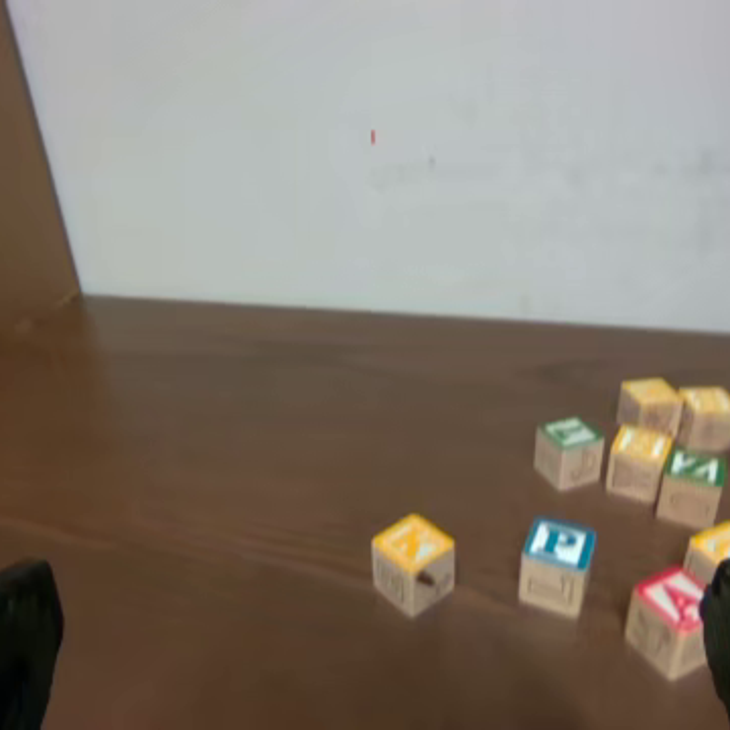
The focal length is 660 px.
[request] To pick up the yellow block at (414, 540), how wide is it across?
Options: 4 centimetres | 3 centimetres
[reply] 3 centimetres
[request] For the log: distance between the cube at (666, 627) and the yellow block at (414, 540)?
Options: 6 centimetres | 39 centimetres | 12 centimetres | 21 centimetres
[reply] 12 centimetres
